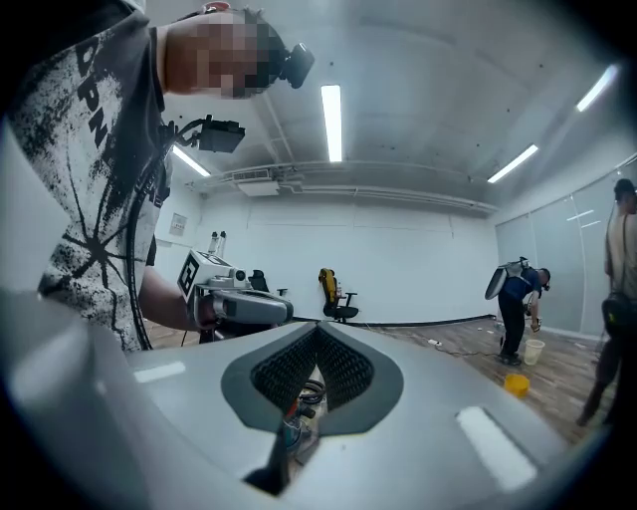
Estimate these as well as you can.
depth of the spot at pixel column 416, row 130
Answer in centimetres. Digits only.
209
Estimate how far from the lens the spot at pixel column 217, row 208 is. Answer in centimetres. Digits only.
381
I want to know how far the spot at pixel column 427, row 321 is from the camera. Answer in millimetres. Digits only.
2756
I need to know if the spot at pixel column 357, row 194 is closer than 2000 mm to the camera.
No
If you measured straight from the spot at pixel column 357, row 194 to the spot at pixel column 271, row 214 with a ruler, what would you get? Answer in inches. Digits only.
83
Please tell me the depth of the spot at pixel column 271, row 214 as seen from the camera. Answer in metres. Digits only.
3.57
